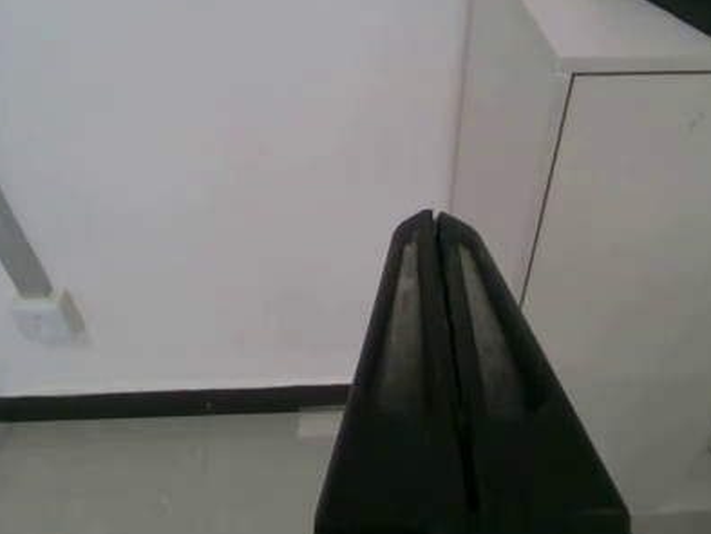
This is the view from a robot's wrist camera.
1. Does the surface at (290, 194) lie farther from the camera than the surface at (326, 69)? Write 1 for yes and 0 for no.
1
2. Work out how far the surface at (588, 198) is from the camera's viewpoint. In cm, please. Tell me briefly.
Depth: 42.9 centimeters.
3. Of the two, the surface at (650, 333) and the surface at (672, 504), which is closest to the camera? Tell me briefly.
The surface at (650, 333), I think.
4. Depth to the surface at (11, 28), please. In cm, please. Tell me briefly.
Around 66.6 centimeters.
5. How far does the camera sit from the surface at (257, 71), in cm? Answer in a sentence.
It's roughly 70.1 centimeters from the lens.
